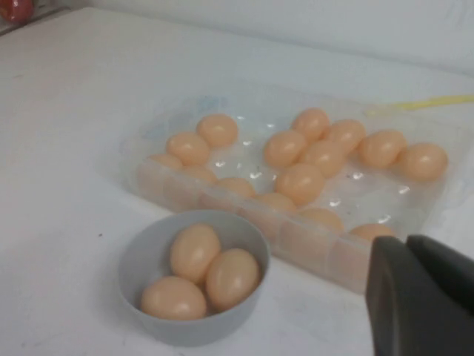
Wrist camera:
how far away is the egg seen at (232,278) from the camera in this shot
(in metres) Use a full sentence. The distance between the lens and the egg seen at (232,278) is 0.348 m.
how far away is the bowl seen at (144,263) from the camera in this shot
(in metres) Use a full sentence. The distance between the lens and the bowl seen at (144,263) is 0.384 m.
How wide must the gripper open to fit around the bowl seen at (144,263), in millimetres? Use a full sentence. Edge to edge, the bowl seen at (144,263) spans 121 mm.
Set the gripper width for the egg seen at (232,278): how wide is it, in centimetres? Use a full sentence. The egg seen at (232,278) has a width of 4.7 cm.
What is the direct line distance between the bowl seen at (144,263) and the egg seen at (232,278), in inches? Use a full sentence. The distance separating the bowl seen at (144,263) and the egg seen at (232,278) is roughly 3.3 in.
